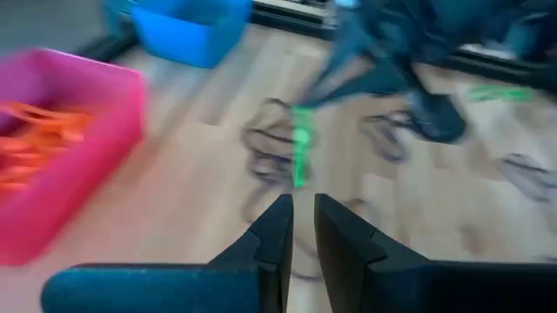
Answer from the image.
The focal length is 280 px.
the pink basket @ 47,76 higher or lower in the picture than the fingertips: higher
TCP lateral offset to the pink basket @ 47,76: left by 25 cm
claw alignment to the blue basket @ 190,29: left by 13 cm, up by 9 cm
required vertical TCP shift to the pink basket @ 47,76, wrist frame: up by 4 cm
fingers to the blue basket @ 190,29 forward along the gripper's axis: 32 cm
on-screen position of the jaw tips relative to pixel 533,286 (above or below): above
